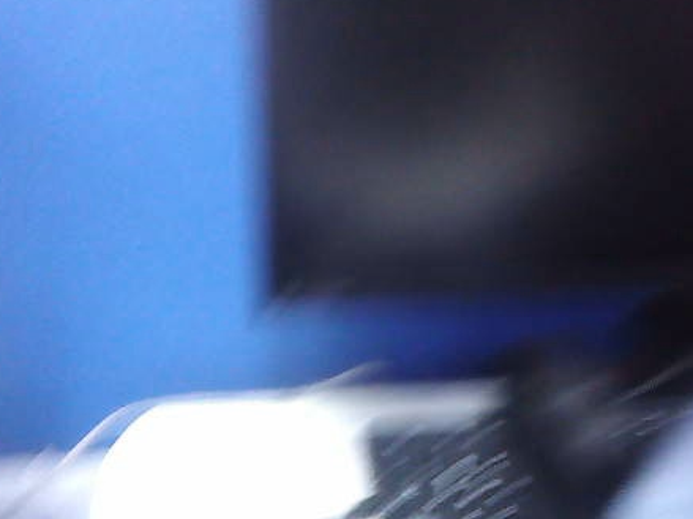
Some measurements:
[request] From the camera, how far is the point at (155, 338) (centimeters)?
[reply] About 49.0 cm.
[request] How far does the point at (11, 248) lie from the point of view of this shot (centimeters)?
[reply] About 44.6 cm.
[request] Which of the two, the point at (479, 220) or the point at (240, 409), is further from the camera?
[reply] The point at (240, 409).
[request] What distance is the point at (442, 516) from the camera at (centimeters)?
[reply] About 39.0 cm.
